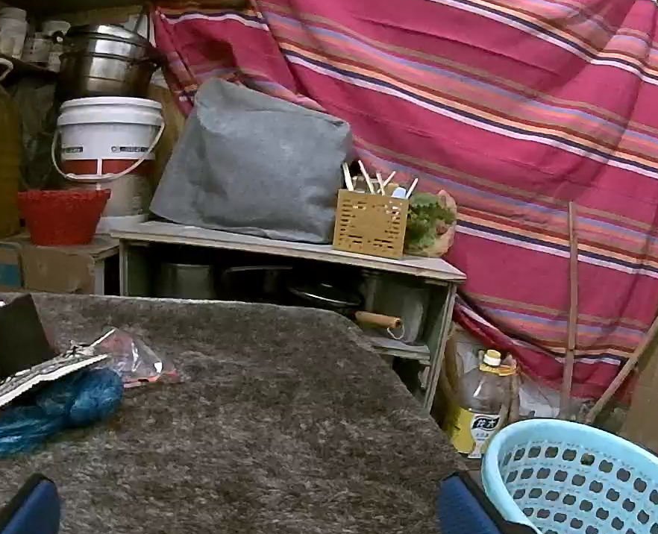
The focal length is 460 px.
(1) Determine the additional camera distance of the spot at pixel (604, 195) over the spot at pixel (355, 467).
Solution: Around 1054 millimeters.
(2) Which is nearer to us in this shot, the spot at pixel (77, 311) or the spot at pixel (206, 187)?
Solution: The spot at pixel (77, 311).
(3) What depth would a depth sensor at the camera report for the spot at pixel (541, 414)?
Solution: Around 1423 millimeters.
